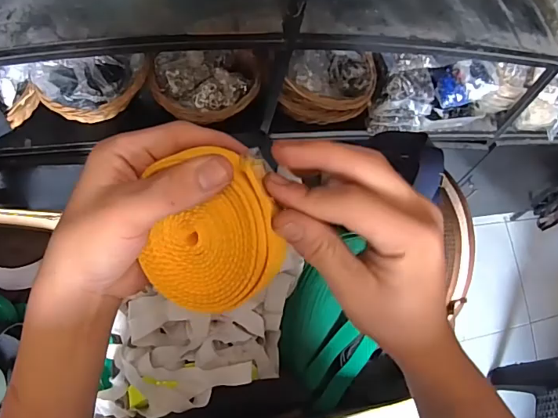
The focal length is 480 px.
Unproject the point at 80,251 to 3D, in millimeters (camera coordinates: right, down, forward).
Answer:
(-97, 21, 223)

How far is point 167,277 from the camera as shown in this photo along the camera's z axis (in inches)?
9.89

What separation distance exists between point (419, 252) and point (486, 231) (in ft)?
5.422

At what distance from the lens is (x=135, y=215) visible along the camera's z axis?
0.718 feet

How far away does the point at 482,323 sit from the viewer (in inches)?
62.73

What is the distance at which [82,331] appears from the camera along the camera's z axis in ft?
0.839

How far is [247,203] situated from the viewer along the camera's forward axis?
223 mm

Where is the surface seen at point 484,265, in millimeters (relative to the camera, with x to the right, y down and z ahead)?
(785, 208, 1698)

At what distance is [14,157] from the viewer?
2.586 ft

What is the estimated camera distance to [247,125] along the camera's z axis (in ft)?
2.935

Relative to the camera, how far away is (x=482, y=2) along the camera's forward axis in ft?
2.596

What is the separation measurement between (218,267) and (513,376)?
1.410m

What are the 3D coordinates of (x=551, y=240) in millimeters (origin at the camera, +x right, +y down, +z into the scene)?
(1179, 134, 1828)

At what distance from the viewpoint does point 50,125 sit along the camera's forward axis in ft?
2.600
